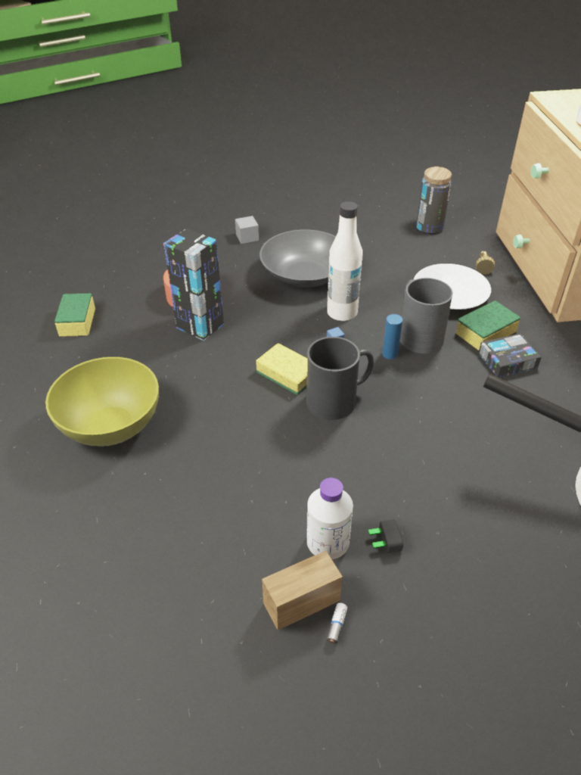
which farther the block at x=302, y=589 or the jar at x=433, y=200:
The jar.
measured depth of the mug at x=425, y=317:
1.22 m.
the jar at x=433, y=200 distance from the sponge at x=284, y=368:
0.58 m.
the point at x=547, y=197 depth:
1.31 m.
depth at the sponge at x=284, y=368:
1.21 m.
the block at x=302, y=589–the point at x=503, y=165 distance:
1.38 m.
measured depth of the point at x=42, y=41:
2.13 m.
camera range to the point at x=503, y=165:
1.82 m.
